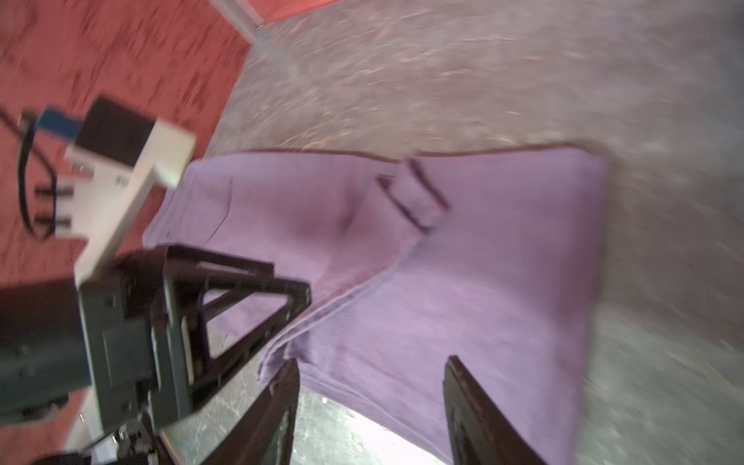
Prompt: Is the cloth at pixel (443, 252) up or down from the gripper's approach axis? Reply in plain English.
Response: You'd move down.

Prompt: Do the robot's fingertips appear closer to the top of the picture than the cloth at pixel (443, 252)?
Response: No.

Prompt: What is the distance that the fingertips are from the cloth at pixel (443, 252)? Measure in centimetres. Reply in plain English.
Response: Approximately 17.4 cm.

